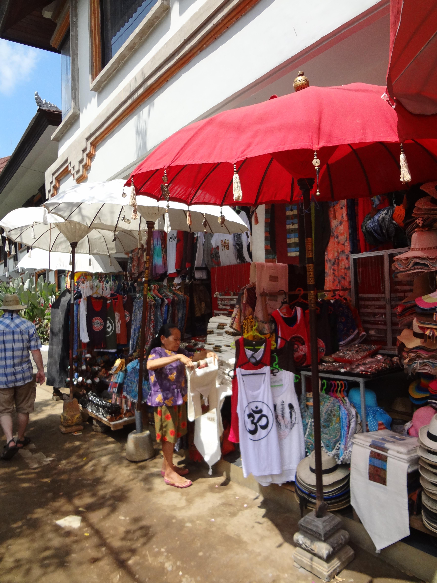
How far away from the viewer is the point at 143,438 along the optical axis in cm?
503

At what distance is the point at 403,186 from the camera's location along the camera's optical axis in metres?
3.58

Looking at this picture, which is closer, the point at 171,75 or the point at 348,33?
the point at 348,33

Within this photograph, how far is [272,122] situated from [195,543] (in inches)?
127

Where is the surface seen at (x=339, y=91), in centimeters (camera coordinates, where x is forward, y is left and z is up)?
(234, -72, 119)

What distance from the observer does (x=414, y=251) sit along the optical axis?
299 cm

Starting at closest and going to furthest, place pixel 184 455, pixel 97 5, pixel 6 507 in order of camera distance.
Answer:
pixel 6 507
pixel 184 455
pixel 97 5

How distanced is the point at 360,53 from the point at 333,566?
4292 mm

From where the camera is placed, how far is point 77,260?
794 cm

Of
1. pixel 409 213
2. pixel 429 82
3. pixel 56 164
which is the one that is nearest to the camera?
pixel 429 82

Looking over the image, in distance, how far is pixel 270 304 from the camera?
4465 millimetres

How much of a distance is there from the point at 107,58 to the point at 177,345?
749 centimetres

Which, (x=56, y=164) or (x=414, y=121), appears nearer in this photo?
(x=414, y=121)

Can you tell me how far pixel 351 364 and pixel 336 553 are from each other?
1.47 meters

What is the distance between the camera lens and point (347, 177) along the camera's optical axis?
3.71 meters

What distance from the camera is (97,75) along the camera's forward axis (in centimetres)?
864

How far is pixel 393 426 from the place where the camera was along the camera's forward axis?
342 centimetres

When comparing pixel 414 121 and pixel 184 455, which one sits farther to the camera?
pixel 184 455

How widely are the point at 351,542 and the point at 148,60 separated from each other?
7.13m

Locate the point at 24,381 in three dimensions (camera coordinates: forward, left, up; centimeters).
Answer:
(548, 270, -124)

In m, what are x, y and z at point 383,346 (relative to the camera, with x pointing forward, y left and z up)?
(4.18, -1.74, -0.58)

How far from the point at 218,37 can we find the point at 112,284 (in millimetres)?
4442

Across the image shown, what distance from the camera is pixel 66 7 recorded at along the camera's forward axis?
10180 mm
